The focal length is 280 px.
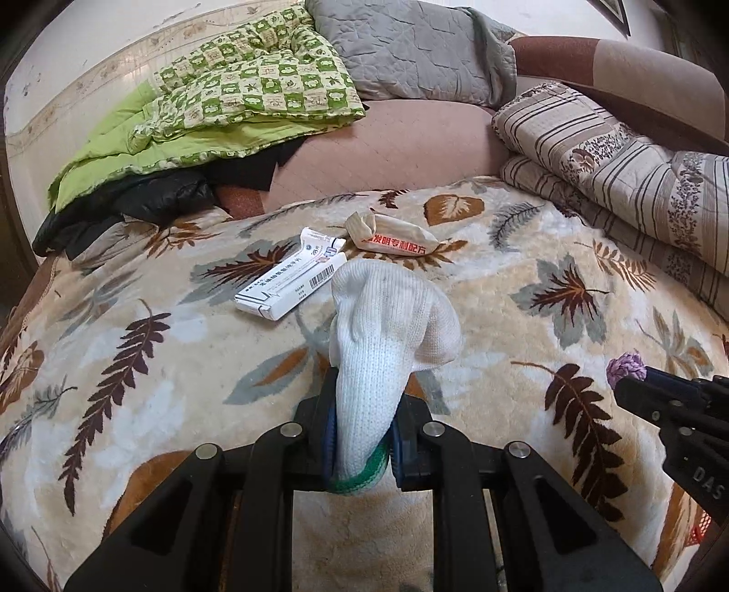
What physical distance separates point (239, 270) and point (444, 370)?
0.250 metres

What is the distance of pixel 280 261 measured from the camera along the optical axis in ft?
1.031

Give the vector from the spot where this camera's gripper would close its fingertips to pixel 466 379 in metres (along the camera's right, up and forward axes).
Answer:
(0.073, -0.019, 0.052)

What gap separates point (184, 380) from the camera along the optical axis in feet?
0.594

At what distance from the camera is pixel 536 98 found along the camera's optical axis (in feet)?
1.436

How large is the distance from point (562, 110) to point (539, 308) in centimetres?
54.9

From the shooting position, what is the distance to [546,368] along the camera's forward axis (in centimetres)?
18.0

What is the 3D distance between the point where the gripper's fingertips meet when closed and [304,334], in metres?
0.101

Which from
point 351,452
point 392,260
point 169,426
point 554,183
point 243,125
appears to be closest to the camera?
point 351,452

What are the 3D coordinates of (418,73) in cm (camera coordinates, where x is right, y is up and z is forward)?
(14.0, 57.9, 51.9)

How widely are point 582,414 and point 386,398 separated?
166mm

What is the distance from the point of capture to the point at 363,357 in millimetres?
89

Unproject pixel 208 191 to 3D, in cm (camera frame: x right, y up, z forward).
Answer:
(-27.7, 20.0, 42.1)

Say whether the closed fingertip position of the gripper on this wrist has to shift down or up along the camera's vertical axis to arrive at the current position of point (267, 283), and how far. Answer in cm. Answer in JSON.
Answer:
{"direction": "up", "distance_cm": 5.2}

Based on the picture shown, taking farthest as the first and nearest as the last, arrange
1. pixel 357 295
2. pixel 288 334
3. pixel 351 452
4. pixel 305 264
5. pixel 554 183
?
pixel 554 183, pixel 305 264, pixel 288 334, pixel 357 295, pixel 351 452

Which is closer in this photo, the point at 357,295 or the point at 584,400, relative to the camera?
the point at 357,295

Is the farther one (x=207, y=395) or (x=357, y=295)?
(x=207, y=395)

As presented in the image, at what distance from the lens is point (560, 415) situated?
145 mm

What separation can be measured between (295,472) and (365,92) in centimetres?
68.6

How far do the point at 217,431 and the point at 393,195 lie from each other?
46.6cm

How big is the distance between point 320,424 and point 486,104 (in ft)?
2.995

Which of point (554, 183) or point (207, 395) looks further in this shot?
point (554, 183)

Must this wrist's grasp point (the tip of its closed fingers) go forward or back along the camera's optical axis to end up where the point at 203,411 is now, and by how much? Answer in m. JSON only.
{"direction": "forward", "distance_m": 0.032}

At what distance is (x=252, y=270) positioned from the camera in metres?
0.303

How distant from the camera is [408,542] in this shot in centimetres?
9.9

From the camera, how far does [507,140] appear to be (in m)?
0.523

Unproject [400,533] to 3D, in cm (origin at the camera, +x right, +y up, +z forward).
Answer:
(1.9, -11.5, 10.4)
